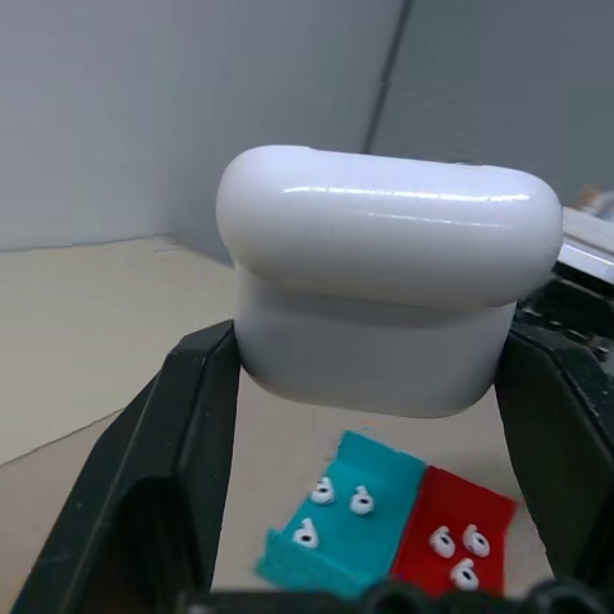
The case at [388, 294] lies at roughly 3.1 in from the camera.
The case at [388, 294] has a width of 1.8 in.
